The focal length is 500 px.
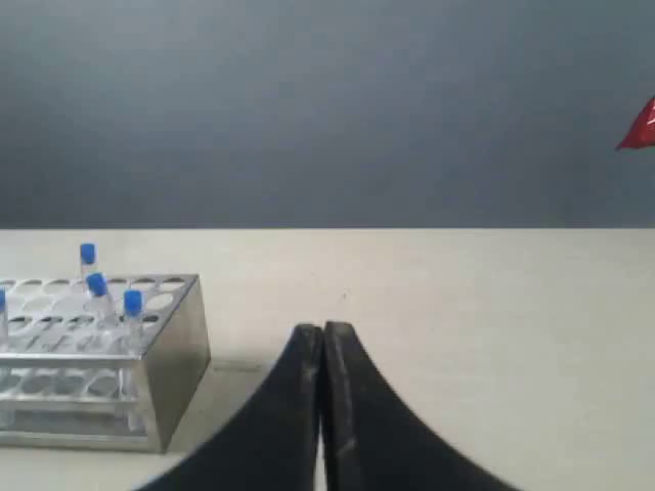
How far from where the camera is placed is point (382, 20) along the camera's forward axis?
832mm

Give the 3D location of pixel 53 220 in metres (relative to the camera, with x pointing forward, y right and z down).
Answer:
(1.083, -0.580, -0.007)

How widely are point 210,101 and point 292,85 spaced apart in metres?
0.155

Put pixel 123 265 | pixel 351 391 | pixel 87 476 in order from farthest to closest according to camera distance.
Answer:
pixel 123 265 → pixel 87 476 → pixel 351 391

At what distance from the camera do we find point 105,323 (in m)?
0.380

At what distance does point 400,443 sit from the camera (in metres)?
0.070

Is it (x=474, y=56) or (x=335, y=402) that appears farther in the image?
(x=474, y=56)

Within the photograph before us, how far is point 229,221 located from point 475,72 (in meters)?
0.541

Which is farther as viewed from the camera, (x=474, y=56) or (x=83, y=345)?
(x=474, y=56)

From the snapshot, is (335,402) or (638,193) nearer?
(335,402)

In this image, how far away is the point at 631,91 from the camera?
840 millimetres

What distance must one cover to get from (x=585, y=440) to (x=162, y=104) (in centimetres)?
84.1

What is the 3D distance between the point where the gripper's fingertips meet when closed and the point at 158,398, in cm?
28.6

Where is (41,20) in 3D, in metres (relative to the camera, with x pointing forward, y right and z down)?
(0.891, -0.498, -0.355)

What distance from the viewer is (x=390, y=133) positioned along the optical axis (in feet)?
2.984

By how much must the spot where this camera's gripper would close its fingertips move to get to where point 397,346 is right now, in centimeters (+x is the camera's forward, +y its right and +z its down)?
(34.3, 6.6, 8.1)

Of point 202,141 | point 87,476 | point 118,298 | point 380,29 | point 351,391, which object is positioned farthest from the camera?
point 202,141

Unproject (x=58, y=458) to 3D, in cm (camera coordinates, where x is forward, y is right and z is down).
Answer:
(37.3, -19.6, 17.2)

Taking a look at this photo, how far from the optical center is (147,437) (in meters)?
0.367

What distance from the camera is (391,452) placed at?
0.068 meters

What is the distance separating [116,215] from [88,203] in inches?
2.38

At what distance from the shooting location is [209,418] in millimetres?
398

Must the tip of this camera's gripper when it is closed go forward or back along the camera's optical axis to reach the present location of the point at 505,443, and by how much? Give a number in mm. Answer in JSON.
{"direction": "forward", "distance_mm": 240}

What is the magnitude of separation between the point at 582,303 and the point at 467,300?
0.111 meters

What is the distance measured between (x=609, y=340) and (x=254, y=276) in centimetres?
37.0

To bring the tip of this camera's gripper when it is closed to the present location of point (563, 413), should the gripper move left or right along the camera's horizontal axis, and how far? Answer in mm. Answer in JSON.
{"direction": "right", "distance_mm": 178}

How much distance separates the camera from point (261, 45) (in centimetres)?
86.8
